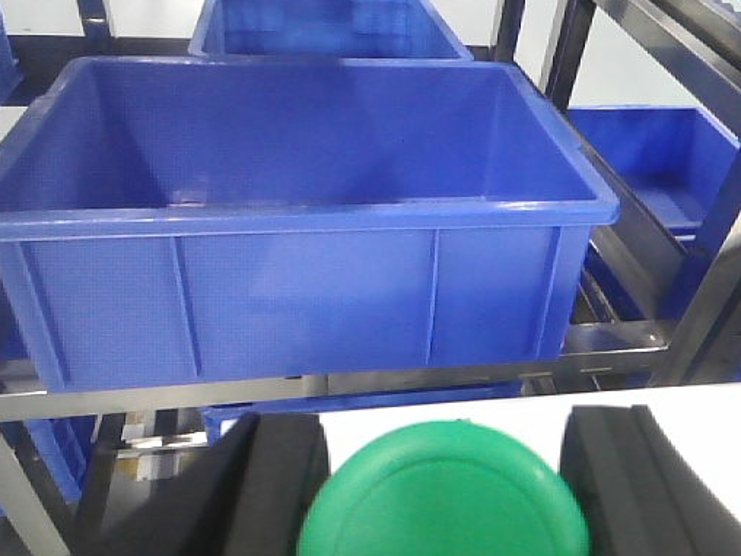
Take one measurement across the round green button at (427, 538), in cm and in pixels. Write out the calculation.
Real span ≈ 3.6 cm
Edge pixels: (301, 538), (588, 538)
Span in the image = 588 - 301 = 287 px
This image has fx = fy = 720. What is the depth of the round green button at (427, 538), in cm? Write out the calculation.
Depth = focal length × real span / span in the image = 720 × 3.6 / 287 = 9.0 cm
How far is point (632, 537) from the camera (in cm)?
8.6
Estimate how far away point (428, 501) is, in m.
0.093
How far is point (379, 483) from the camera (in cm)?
9.3
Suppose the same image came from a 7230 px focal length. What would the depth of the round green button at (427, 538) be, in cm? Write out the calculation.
Depth = focal length × real span / span in the image = 7230 × 3.6 / 287 = 90.7 cm
